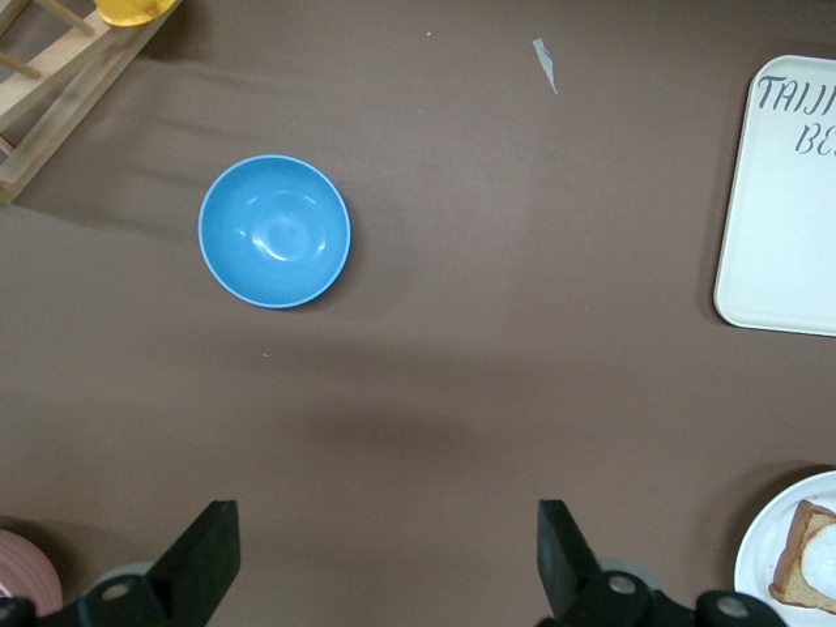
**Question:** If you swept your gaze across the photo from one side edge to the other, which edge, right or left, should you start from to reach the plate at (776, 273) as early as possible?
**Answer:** right

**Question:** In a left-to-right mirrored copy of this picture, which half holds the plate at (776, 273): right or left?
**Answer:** left

